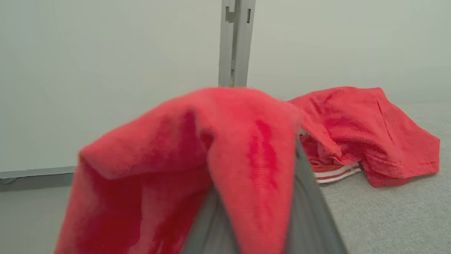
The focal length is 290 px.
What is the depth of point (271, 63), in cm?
78.6
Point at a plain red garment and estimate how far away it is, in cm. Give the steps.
Location: (362, 132)
Endpoints: (364, 89), (364, 173)
Size in pixels = 173 - 89 = 84 px
Real size ~ 11.6 cm
Depth = focal length * real size / size in pixels = 290 * 11.6 / 84 = 40.0 cm
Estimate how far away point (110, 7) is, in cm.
62.2
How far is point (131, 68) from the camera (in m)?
0.688
